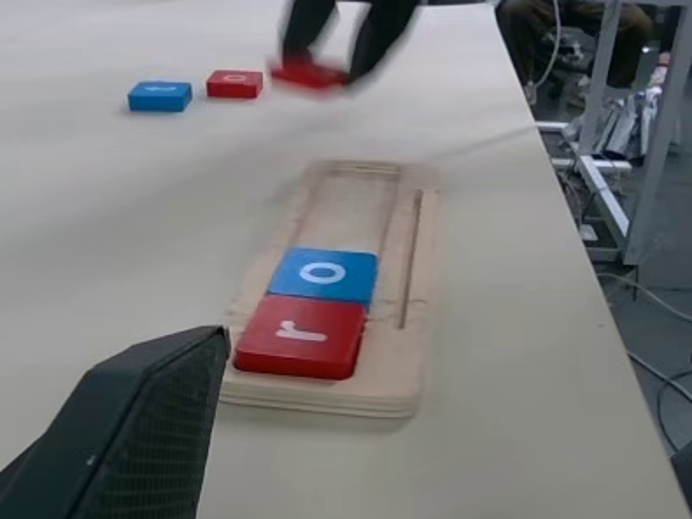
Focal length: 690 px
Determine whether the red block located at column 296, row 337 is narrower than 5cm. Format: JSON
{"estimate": true}
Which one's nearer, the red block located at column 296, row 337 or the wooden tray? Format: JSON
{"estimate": "red block"}
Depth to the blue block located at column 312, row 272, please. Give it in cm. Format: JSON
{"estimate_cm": 21.4}
